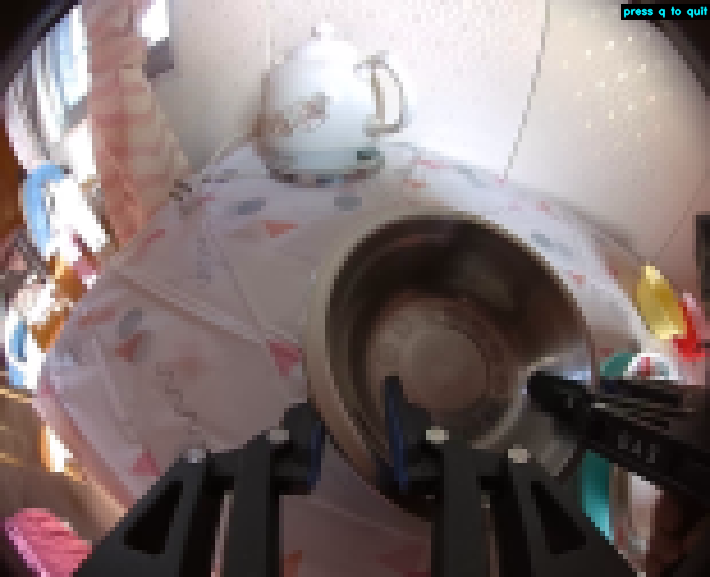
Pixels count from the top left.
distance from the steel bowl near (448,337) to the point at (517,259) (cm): 7
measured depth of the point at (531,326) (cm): 16
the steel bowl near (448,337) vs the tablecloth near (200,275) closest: steel bowl
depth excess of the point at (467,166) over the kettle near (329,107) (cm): 13
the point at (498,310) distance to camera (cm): 18
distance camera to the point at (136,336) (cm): 17
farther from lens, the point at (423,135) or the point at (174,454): point at (423,135)
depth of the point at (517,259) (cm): 16
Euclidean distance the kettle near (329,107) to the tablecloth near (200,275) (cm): 20
